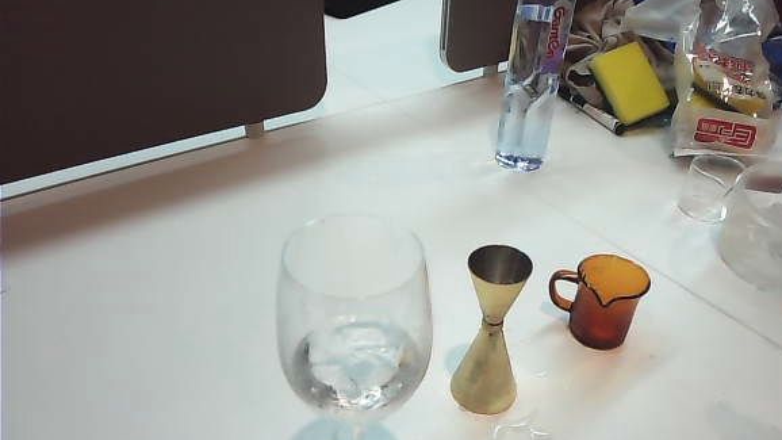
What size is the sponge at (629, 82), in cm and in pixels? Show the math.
Real span ≈ 10.4 cm
Opposite edges: (612, 50), (647, 117)
Apparent span = sqrt((647 - 612)^2 + (117 - 50)^2) = 76 px
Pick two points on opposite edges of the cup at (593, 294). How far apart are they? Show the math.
Real span ≈ 7.8 cm
Opposite edges: (573, 336), (613, 255)
Apparent span = sqrt((613 - 573)^2 + (336 - 255)^2) = 90 px
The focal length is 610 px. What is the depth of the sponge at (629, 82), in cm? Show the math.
Distance = focal length * real span / apparent span = 610 * 10.4 / 76 = 83.5 cm
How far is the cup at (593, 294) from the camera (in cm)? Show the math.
Distance = focal length * real span / apparent span = 610 * 7.8 / 90 = 52.9 cm
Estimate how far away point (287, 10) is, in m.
0.697
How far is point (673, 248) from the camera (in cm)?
64.7
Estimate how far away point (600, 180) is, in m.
0.749
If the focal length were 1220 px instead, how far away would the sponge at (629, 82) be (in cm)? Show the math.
Distance = focal length * real span / apparent span = 1220 * 10.4 / 76 = 166.9 cm
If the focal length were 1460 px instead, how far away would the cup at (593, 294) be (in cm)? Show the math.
Distance = focal length * real span / apparent span = 1460 * 7.8 / 90 = 126.5 cm
